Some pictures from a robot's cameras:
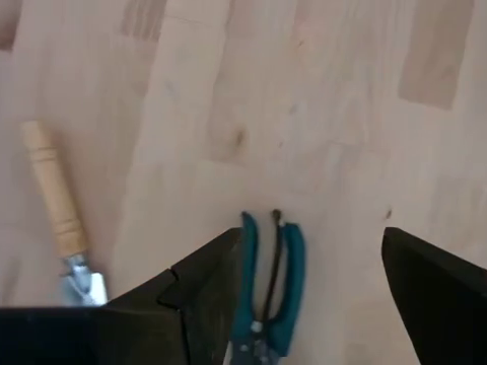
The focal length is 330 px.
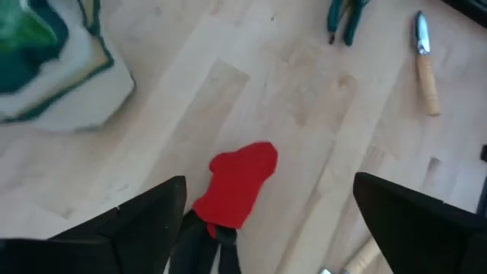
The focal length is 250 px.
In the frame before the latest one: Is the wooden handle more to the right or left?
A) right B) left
B) left
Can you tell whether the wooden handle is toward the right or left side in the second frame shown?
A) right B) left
A) right
